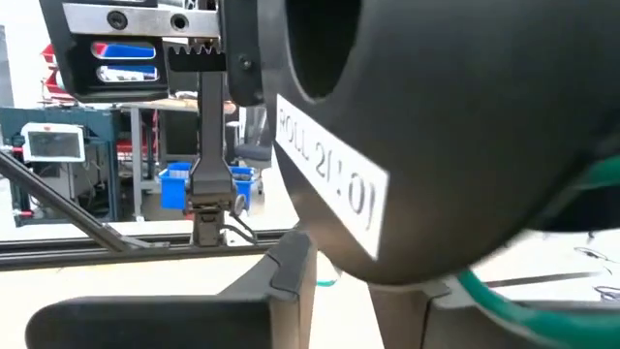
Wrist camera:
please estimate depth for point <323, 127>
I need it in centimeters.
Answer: 5.4 centimeters.
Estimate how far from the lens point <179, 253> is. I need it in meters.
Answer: 0.551 meters.
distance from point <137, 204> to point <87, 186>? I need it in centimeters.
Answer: 33.2 centimeters.
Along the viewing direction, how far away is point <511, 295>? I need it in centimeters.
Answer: 191.7 centimeters.
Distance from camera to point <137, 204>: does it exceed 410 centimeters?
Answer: Nope.
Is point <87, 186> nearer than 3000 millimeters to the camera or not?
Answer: Yep.
